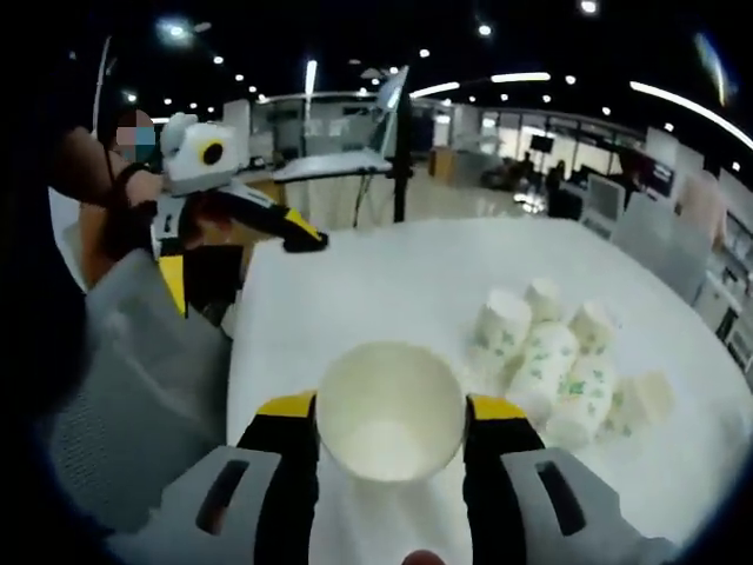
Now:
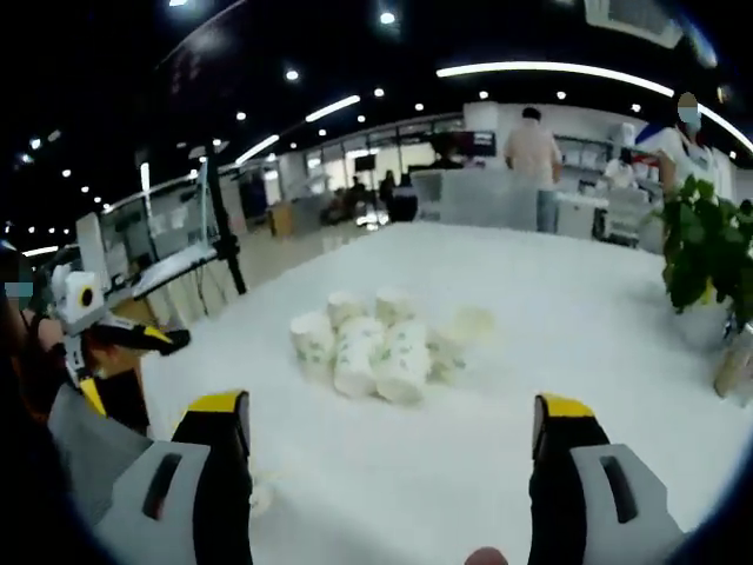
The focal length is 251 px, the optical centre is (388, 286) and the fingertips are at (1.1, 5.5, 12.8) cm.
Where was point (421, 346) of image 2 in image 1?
[609, 395]
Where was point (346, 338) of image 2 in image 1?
[540, 345]
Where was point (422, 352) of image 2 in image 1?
[608, 402]
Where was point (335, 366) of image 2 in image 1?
[517, 373]
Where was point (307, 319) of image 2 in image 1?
[508, 297]
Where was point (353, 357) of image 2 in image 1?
[546, 375]
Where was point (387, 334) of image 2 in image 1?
[577, 361]
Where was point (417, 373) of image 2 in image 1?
[595, 424]
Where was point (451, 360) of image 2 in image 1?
[623, 423]
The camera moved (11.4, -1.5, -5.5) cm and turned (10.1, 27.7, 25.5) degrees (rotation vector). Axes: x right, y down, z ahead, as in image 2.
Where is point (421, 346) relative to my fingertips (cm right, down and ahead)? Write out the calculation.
Same point in image 1: (609, 395)
Lens distortion: too large to triangulate
Depth by eye ~ 28.0 cm
Right of the camera ~ 3.8 cm
Down from the camera ~ 6.9 cm
Offset = (right, down, depth) - fingertips = (3.8, 6.9, 28.0) - (1.1, 5.5, 12.8) = (2.7, 1.4, 15.2) cm
Between the fingers? no
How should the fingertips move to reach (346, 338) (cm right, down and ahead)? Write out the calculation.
Same point in image 1: (540, 345)
Lens distortion: too large to triangulate
Depth by eye ~ 30.5 cm
Right of the camera ~ -5.3 cm
Down from the camera ~ 6.5 cm
Offset = (right, down, depth) - fingertips = (-5.3, 6.5, 30.5) - (1.1, 5.5, 12.8) = (-6.4, 1.0, 17.7) cm
Between the fingers? no
